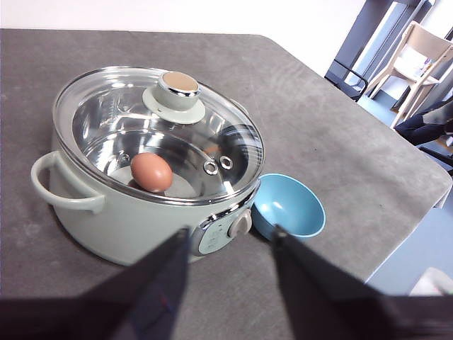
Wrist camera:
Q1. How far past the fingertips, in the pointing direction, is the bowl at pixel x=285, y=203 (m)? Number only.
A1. 0.352

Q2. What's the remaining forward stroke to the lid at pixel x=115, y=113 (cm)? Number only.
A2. 29.9

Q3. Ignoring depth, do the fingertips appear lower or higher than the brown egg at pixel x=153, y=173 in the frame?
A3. Lower

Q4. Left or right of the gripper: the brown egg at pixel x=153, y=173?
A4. left

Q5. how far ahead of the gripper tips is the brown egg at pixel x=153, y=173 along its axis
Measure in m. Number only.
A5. 0.255

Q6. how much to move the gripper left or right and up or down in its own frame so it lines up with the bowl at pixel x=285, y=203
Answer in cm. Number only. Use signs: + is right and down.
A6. 8.7, 16.0

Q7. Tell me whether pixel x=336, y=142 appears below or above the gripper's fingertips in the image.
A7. Above

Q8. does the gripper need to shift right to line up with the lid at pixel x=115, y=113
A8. No

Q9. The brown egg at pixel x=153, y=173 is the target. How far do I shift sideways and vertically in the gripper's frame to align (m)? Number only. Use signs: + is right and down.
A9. -0.097, 0.071

